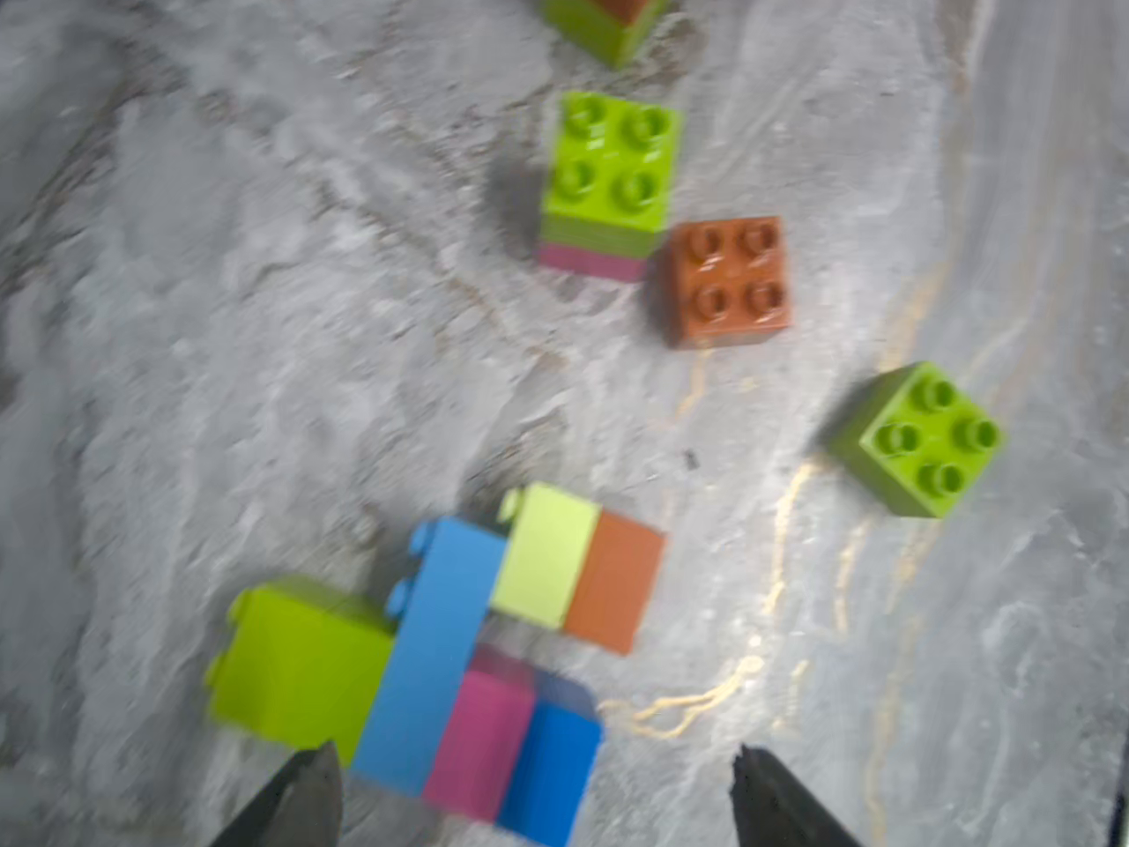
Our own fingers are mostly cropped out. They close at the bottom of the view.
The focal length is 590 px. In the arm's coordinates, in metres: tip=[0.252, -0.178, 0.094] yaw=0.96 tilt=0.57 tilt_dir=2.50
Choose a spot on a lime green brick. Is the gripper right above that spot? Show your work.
Lime green brick: pixel (921, 442)
Spot straight below the gripper: (531, 683)
Gap right in the picture ≈ 0.112 m
Gap up in the picture ≈ 0.060 m
Picture right, in the arm's axes = (cos(yaw), sin(yaw)) = (cos(0.96), sin(0.96)) = (0.574, 0.819)
Picture up, in the arm's axes = (-sin(yaw), cos(yaw)) = (-0.819, 0.574)
Move = gap right × picture right + gap up × picture up = 0.112 × (0.574, 0.819) + 0.060 × (-0.819, 0.574) = (0.015, 0.126) m
Target = tip + move = (0.252, -0.178) + (0.015, 0.126) = (0.267, -0.052) m
Length of the move = √(0.015² + 0.126²) = 0.127 m
Lined up (within 0.02 m)? 0.127 ≥ 0.02, so no
